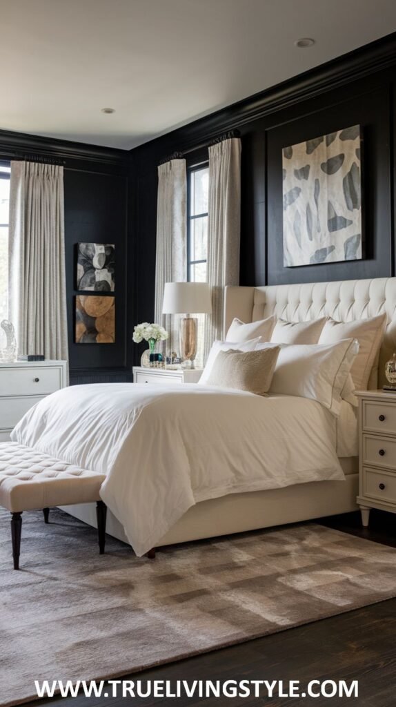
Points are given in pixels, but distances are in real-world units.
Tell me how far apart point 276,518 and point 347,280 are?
177 cm

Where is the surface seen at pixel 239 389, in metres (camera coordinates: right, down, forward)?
(0.24, 0.21, 4.10)

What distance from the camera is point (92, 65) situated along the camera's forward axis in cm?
497

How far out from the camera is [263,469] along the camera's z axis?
12.1ft

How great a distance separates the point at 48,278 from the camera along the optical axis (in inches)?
266

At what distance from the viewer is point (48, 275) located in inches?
266

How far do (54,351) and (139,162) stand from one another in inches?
84.8

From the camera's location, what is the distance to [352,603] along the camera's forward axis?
109 inches

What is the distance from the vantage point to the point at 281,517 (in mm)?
3867

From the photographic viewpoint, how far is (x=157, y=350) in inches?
269

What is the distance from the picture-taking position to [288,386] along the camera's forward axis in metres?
4.13

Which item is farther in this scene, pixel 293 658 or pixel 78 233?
pixel 78 233

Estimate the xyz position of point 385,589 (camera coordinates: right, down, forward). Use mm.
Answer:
(780, 977, 2932)

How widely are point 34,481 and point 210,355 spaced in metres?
1.94

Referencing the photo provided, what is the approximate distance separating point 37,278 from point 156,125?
5.89 feet

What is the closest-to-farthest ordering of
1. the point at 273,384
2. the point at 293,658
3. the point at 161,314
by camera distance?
the point at 293,658, the point at 273,384, the point at 161,314

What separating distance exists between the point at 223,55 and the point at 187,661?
12.8ft

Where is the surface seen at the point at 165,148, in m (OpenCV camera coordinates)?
(-0.32, -1.98, 6.84)

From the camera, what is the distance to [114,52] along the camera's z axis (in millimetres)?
4719

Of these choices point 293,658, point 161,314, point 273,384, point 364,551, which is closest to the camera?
point 293,658

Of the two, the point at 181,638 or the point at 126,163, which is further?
the point at 126,163

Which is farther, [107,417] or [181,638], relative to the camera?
[107,417]

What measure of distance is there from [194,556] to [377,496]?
1.14 meters
